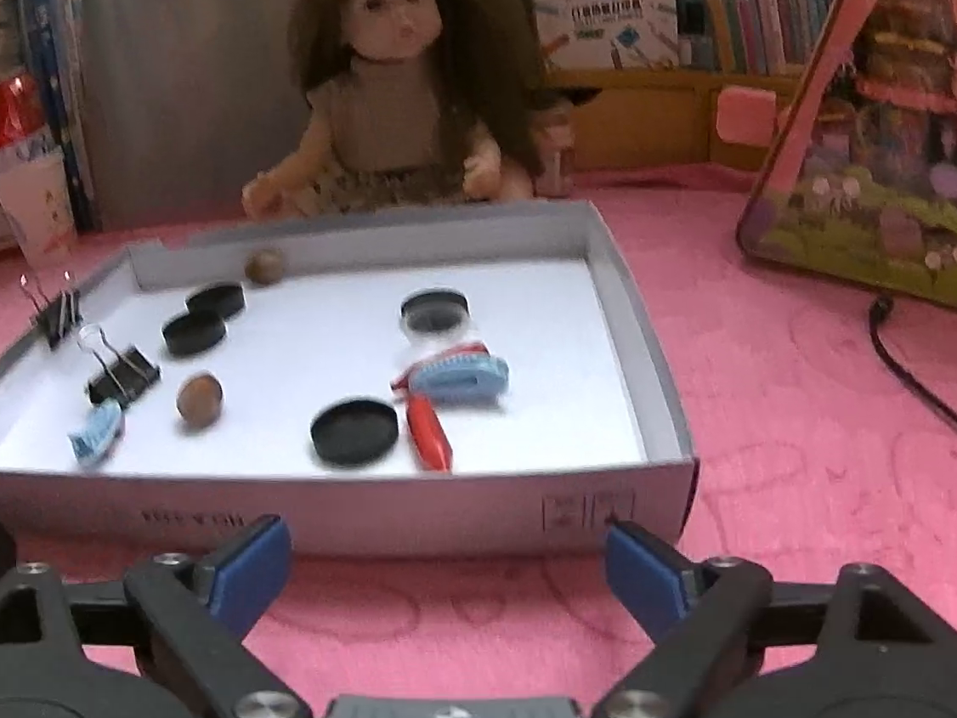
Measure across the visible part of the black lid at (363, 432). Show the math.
Physical size ≈ 3.3 cm
Endpoints: (311, 440), (398, 428)
Size in the image = √((398 − 311)² + (440 − 428)²) = 88 px
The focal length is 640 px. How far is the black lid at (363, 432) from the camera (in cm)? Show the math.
Distance from the camera = focal length × physical size ÷ size in the image = 640 × 3.3 ÷ 88 = 24.0 cm
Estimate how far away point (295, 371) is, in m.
0.282
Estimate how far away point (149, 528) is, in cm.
18.6
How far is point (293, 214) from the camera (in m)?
0.426
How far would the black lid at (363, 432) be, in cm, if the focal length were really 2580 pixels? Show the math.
Distance from the camera = focal length × physical size ÷ size in the image = 2580 × 3.3 ÷ 88 = 96.8 cm
